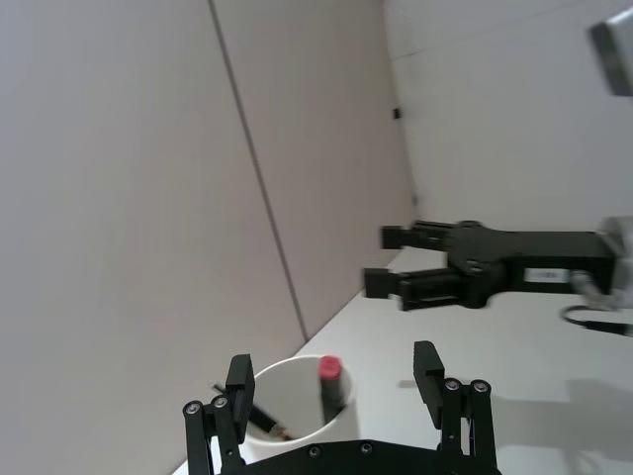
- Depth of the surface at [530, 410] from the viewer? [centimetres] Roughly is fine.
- From the lens, the surface at [530, 410] is about 35 centimetres away.
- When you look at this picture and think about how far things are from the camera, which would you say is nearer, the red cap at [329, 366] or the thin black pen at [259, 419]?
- Looking at the red cap at [329, 366] and the thin black pen at [259, 419], what sits nearer the lens is the red cap.
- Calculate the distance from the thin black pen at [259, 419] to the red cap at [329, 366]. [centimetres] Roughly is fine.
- The segment joining the thin black pen at [259, 419] and the red cap at [329, 366] has a length of 9 centimetres.
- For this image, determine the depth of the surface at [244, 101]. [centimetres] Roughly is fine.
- Looking through the camera, the surface at [244, 101] is about 44 centimetres away.
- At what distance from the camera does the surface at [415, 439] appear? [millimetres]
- The surface at [415, 439] has a depth from the camera of 353 millimetres.
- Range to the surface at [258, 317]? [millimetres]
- The estimated depth of the surface at [258, 317] from the camera is 463 millimetres.
